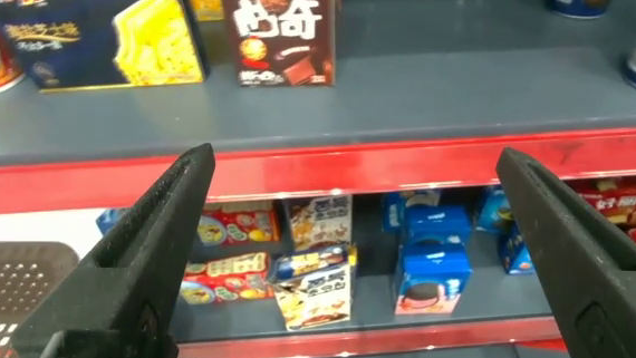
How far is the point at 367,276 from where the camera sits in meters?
0.630

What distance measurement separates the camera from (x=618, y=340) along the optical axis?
72 millimetres

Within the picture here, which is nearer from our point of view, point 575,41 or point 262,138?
point 262,138

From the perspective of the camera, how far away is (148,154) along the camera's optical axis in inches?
11.40

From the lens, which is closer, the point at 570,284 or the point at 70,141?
the point at 570,284

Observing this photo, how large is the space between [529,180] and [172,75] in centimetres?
31.7

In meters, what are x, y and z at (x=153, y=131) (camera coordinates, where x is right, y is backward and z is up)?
(-0.132, -0.302, 0.039)

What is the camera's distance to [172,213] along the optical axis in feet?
0.302

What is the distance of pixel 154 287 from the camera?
0.273ft

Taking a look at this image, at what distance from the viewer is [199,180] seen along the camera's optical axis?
11.0 cm

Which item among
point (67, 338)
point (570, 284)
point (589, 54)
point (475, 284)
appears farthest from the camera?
point (475, 284)

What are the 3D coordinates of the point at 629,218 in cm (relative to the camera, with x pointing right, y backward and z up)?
(56.0, -65.0, -7.0)

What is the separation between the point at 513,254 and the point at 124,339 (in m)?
0.647

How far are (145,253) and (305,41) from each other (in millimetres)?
258

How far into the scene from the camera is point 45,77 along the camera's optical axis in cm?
33.6

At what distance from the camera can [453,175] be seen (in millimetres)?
296

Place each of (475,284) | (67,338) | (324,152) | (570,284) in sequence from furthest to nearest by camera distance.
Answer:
(475,284) > (324,152) > (570,284) > (67,338)

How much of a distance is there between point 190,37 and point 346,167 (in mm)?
173

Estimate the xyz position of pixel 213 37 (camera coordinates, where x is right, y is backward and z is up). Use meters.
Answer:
(-0.113, -0.407, 0.154)

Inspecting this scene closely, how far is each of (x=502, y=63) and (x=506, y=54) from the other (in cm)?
2.0

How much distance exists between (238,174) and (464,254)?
1.225 ft

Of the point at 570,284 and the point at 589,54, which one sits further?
the point at 589,54

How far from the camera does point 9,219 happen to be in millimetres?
305
